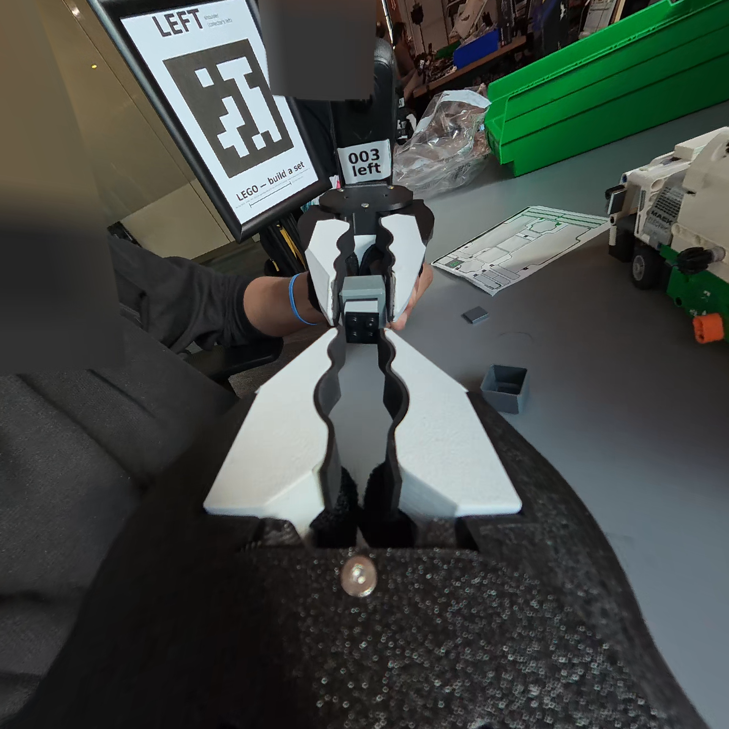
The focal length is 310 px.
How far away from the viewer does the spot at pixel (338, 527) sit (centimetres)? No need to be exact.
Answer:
18
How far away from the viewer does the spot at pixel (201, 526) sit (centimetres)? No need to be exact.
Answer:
6
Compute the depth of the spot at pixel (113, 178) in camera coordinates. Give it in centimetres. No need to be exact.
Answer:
172
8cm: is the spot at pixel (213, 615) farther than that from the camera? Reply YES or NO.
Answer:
NO.
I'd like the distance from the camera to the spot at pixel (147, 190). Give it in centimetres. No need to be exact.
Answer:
187
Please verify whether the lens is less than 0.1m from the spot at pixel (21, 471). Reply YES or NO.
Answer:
NO.
